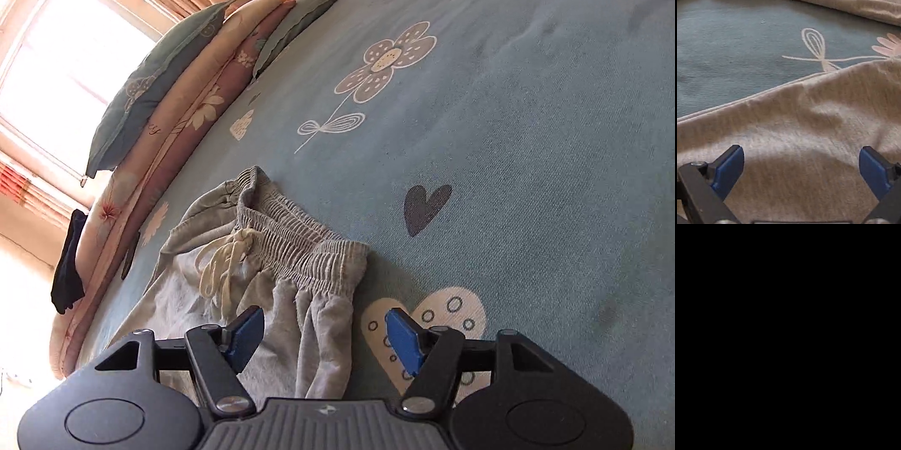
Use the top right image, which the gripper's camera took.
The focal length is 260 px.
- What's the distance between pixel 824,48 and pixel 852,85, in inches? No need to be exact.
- It's about 3 inches.
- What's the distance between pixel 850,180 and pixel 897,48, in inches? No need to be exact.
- It's about 8 inches.
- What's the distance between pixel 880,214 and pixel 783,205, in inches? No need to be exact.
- It's about 5 inches.
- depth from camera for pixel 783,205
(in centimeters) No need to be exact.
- Estimated at 20 centimeters.
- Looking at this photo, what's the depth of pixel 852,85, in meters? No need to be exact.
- I'd say 0.26 meters.
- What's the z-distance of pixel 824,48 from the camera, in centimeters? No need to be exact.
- 31 centimeters or so.
